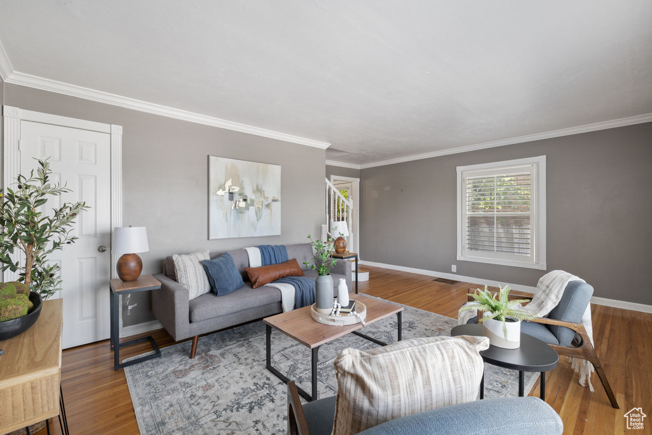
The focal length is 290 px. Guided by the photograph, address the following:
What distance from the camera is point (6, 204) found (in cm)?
128

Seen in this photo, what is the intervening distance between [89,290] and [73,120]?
1645mm

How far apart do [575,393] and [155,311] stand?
12.0ft

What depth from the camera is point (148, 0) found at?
1.63 m

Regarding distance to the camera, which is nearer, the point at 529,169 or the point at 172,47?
the point at 172,47

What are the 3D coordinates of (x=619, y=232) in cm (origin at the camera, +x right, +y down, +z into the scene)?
(391, 20, 388)

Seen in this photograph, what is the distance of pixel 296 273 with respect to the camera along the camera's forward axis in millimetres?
3684

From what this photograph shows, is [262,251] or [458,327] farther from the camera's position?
[262,251]

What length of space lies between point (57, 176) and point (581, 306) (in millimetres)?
4458

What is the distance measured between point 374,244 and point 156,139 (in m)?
4.95

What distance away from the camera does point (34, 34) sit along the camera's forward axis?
1.96m

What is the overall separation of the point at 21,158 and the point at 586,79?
16.5 feet

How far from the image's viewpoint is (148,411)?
1.90 m

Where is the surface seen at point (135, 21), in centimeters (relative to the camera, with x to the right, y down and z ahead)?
(-119, -122, 181)

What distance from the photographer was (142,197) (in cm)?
315

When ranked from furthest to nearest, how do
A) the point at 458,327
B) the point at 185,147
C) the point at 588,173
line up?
1. the point at 588,173
2. the point at 185,147
3. the point at 458,327

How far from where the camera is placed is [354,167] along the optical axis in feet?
23.0

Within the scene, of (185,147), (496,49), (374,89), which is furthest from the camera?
(185,147)

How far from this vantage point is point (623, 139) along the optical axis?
3.84 meters

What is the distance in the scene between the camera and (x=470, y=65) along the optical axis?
7.75ft

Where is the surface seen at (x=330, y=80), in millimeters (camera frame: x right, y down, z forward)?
(37, -1232, 2621)

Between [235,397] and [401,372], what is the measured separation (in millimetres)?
1732
